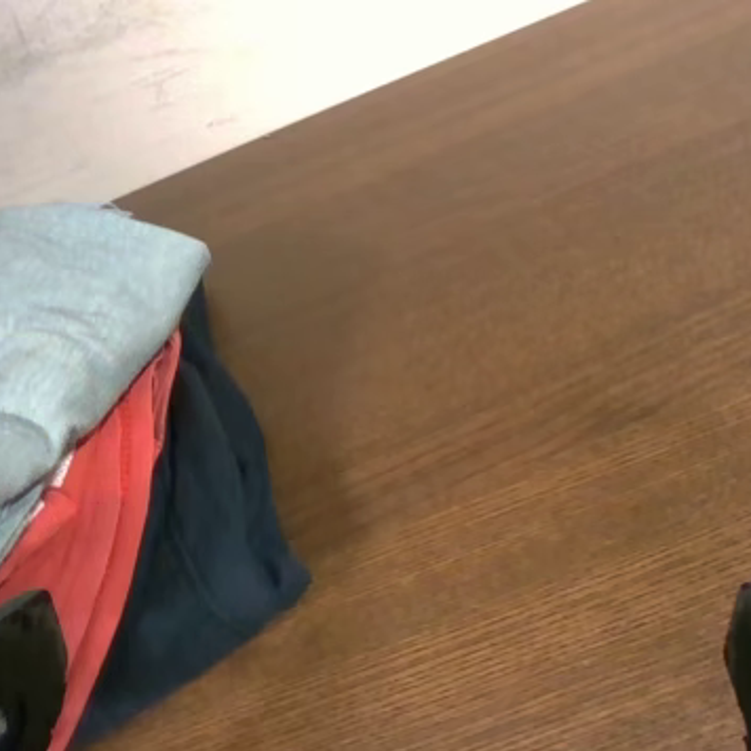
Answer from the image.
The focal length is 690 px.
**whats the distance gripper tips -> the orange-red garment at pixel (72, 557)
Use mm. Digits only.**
154

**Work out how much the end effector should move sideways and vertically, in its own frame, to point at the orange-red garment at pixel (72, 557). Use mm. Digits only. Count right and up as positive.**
[-101, -69]

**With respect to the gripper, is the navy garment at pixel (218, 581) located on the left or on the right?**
left

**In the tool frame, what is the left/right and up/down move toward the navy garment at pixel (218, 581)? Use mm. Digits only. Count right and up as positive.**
[-63, -94]

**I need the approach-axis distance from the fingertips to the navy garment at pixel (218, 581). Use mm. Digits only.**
111

